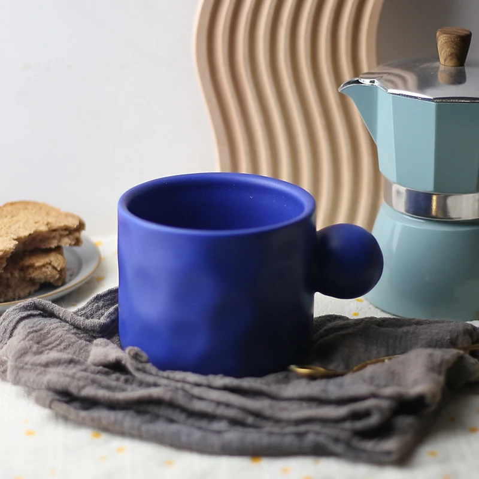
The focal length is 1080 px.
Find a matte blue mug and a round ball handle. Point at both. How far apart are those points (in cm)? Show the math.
Matte blue mug: pixel (231, 272), depth ≈ 48.2 cm
Round ball handle: pixel (346, 261), depth ≈ 51.3 cm
Difference in the image plane ≈ 5.5 cm
Depth difference = 51.3 - 48.2 = 3.1 cm
Distance = sqrt(difference in the image plane^2 + depth difference^2) = sqrt(5.5^2 + 3.1^2) = 6.3 cm
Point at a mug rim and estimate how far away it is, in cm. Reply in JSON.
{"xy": [218, 175], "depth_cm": 54.5}
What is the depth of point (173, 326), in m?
0.492
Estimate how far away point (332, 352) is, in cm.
52.5
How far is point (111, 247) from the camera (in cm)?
72.4
